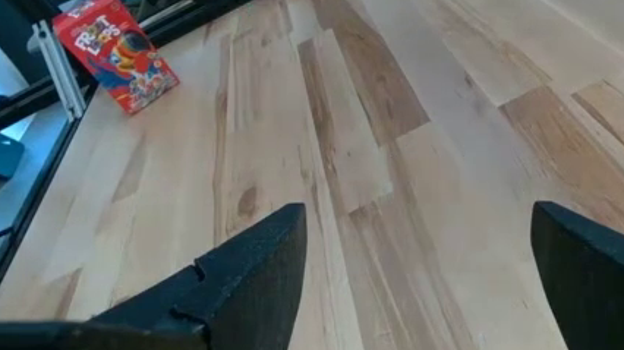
Width-wise, the red box comes in at 7.1 centimeters.
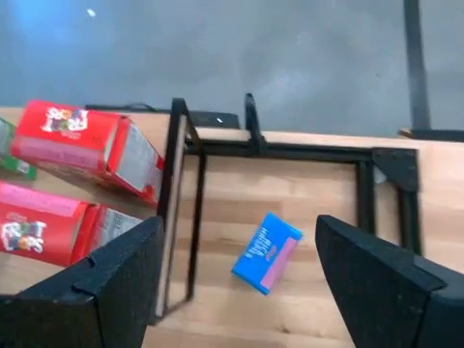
Width-wise, the blue cereal box comes in at 4.0 centimeters.
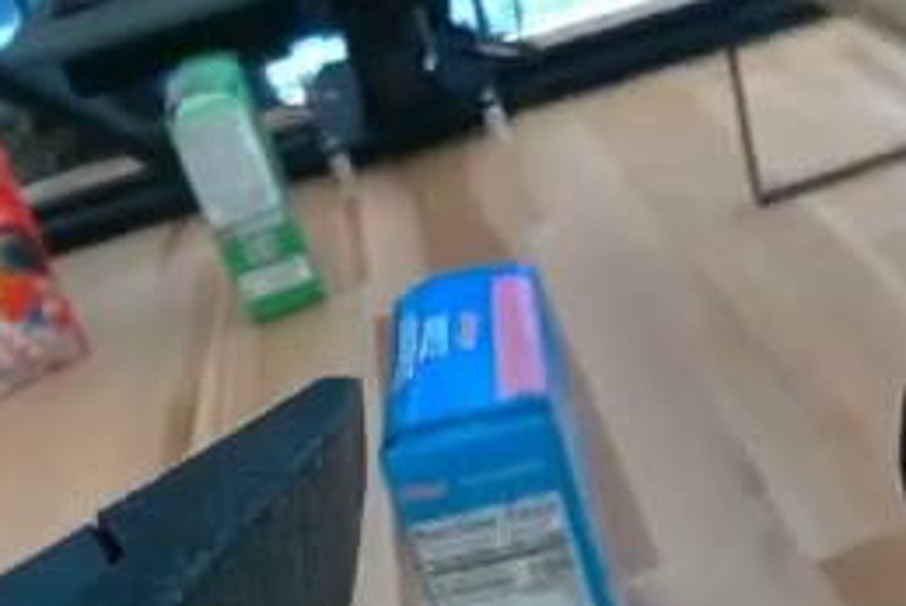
Width-wise, the green box at (218, 134) comes in at 4.2 centimeters.
